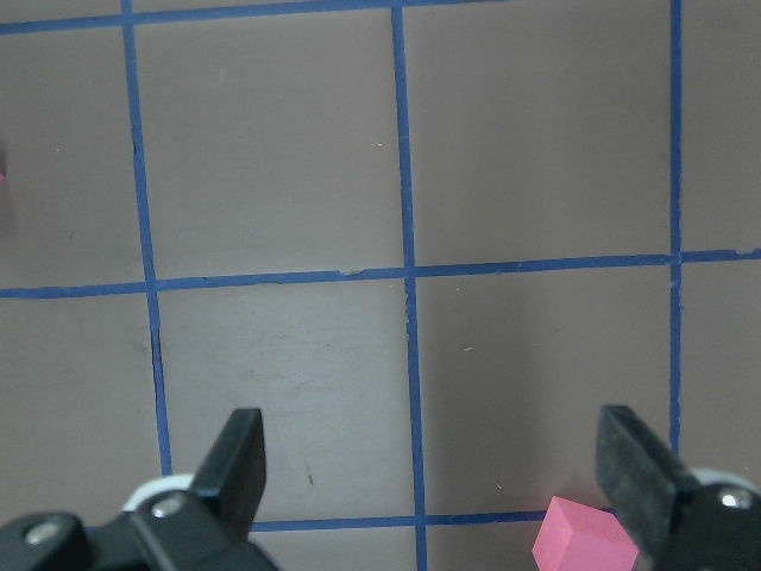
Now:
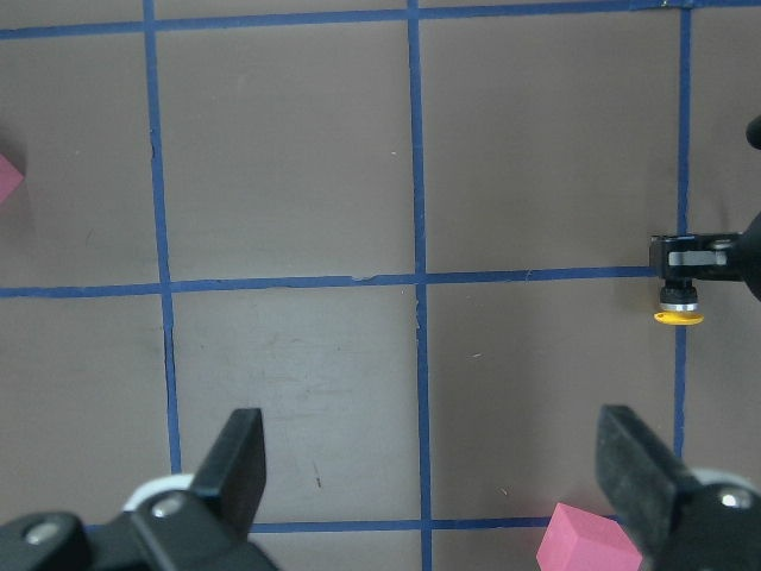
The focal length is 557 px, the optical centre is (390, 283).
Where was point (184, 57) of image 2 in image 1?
[164, 51]
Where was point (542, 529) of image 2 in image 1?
[538, 524]
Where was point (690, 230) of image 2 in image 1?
[683, 216]
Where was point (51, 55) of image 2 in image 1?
[28, 51]
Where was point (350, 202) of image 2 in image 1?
[336, 196]
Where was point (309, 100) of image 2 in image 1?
[292, 92]
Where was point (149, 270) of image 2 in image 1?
[133, 269]
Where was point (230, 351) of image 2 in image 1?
[217, 349]
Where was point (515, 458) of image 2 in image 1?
[509, 452]
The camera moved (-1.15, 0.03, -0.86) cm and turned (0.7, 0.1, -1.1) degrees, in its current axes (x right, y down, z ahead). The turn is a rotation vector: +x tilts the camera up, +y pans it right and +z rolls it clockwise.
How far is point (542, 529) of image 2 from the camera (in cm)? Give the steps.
Same point in image 1: (538, 524)
Lens distortion: small
Corrected for the turn = (538, 524) rotated by (-0.7, -0.1, 1.1) degrees = (533, 535)
Disparity in x = 533 - 542 = -9 px, too small to triangulate
Estimated depth ≈ 52.7 cm
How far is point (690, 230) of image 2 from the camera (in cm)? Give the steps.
Same point in image 1: (683, 216)
Lens distortion: small
Corrected for the turn = (683, 216) rotated by (-0.7, -0.1, 1.1) degrees = (683, 229)
Disparity in x = 683 - 690 = -7 px, too small to triangulate
Estimated depth ≈ 50.1 cm
